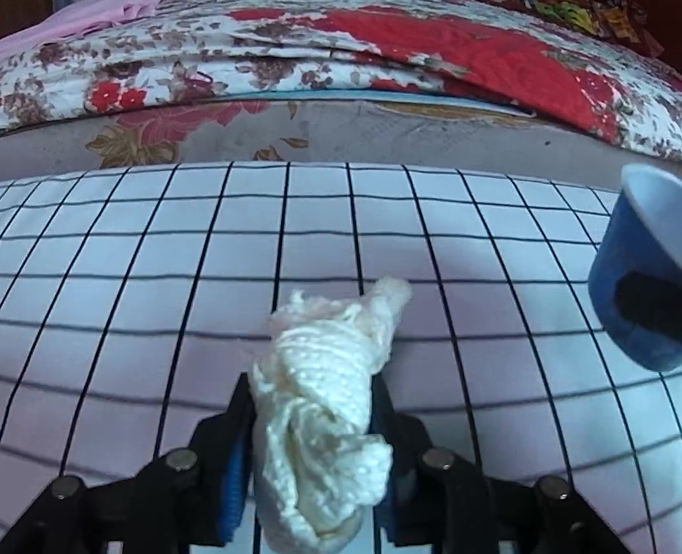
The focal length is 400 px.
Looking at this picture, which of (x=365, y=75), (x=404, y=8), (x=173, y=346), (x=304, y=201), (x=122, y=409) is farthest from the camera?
(x=404, y=8)

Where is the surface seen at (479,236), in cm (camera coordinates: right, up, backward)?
(9.1, 2.7, -24.8)

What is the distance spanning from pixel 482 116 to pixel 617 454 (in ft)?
0.98

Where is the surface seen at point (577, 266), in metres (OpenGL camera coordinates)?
(0.163, 0.008, -0.236)

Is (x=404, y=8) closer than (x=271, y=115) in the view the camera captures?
No

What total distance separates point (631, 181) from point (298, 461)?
16.0 cm

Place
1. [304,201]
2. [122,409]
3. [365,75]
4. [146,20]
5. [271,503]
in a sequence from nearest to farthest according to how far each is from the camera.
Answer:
[271,503], [122,409], [304,201], [365,75], [146,20]

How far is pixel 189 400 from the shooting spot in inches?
6.30

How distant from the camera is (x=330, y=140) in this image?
342 millimetres

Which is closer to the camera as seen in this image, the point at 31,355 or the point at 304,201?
the point at 31,355

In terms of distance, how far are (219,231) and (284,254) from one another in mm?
48

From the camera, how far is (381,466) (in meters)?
0.07

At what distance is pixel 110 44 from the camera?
29.0 centimetres

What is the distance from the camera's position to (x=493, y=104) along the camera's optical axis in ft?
1.08

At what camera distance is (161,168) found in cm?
28.9

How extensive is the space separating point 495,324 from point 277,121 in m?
0.25

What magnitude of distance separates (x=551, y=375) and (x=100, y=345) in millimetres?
233

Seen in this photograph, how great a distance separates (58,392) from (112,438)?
4.2 centimetres

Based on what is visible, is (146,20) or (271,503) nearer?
(271,503)

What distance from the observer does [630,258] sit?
116 millimetres

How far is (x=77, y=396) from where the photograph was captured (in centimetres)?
15.2

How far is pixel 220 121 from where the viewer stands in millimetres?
324

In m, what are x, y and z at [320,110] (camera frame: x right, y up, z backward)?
(-0.015, 0.145, -0.322)
